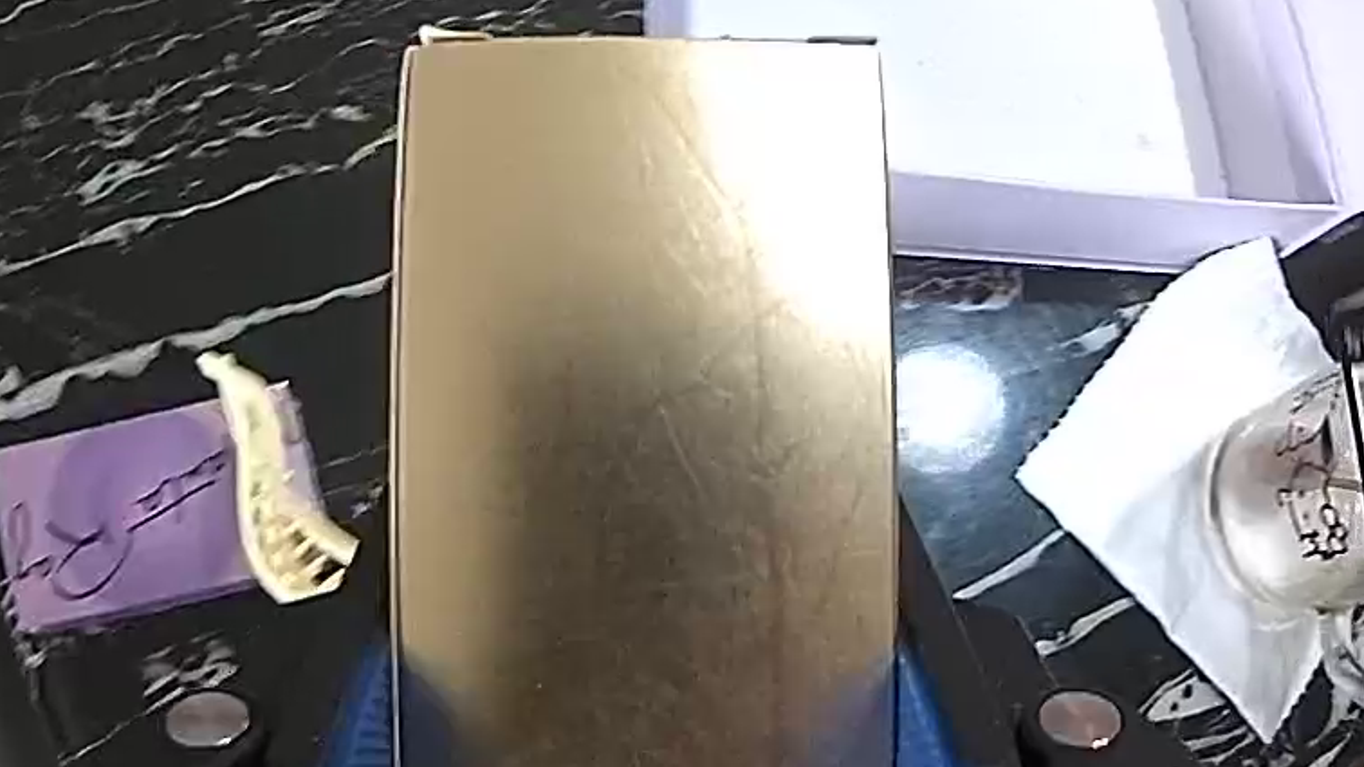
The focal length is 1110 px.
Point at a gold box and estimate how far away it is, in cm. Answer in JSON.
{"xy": [639, 240], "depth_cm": 9.4}
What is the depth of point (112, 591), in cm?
25.1
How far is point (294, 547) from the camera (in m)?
0.243
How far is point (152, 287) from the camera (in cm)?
30.0
